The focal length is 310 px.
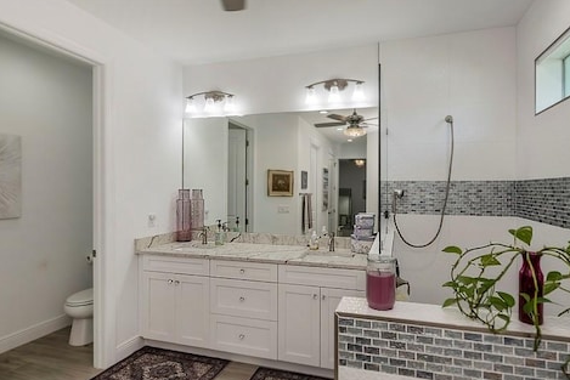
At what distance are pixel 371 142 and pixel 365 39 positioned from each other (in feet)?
2.81

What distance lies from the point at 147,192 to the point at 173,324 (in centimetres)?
117

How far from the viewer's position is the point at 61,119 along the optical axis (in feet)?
11.1

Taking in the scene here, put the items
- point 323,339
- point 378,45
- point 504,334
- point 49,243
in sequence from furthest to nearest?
point 49,243 > point 378,45 > point 323,339 > point 504,334

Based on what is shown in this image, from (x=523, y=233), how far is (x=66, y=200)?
12.8 feet

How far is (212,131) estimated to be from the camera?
3.29 m

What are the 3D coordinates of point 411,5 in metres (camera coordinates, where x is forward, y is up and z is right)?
(2.09, 1.25, 0.87)

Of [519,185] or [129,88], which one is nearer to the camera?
[519,185]

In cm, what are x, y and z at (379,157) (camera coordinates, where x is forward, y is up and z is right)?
(254, 27, 80)

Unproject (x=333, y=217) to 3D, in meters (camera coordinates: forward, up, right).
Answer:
(2.80, -0.26, 0.46)

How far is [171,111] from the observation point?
3222 mm

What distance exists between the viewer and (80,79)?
356 centimetres

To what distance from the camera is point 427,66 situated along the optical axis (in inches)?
99.4

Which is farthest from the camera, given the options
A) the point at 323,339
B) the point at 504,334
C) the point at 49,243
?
the point at 49,243

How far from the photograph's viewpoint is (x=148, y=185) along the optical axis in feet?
9.53

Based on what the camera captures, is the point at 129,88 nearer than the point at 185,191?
Yes

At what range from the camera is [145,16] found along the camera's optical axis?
241 cm

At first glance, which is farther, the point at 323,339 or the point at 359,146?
the point at 359,146

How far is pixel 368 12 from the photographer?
2.20m

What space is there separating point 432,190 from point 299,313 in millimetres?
1472

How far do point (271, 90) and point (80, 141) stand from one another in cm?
217

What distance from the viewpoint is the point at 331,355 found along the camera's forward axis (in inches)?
85.3

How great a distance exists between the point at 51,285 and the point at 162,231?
1282 millimetres
